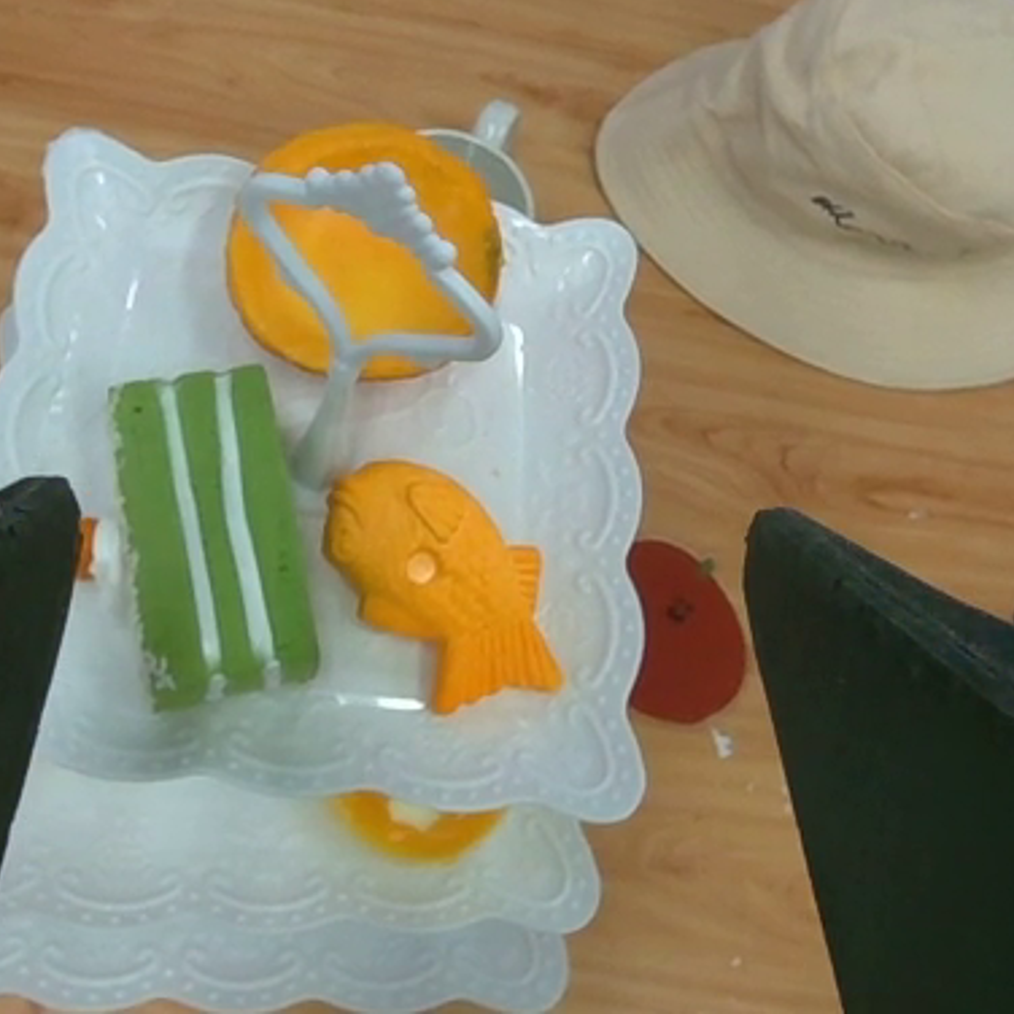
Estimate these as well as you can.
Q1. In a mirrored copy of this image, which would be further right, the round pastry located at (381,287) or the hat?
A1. the round pastry

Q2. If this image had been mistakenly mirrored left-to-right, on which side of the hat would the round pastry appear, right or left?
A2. right

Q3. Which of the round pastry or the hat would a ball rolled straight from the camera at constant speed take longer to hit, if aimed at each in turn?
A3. the hat

